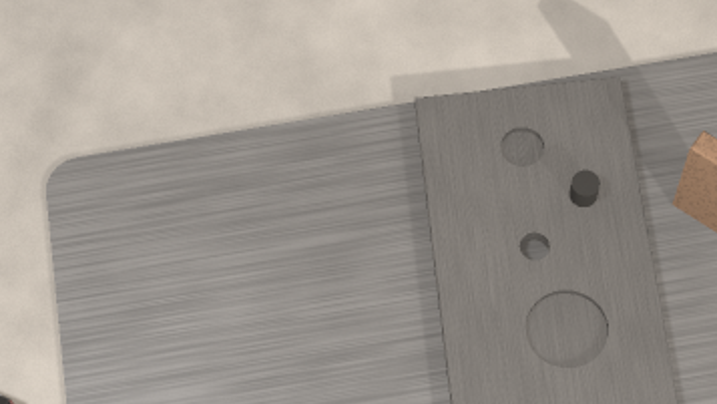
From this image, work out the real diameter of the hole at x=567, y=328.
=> Approx. 34mm
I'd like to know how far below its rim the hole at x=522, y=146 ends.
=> Approx. 4mm
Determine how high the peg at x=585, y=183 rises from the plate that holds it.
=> Approx. 12mm
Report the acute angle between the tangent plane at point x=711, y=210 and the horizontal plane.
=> Approx. 90 deg
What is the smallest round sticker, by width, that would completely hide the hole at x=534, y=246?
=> Approx. 13mm
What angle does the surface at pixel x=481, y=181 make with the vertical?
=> Approx. 90 deg
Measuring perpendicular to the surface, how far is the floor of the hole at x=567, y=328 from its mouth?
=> Approx. 4mm
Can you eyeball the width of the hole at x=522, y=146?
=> Approx. 19mm
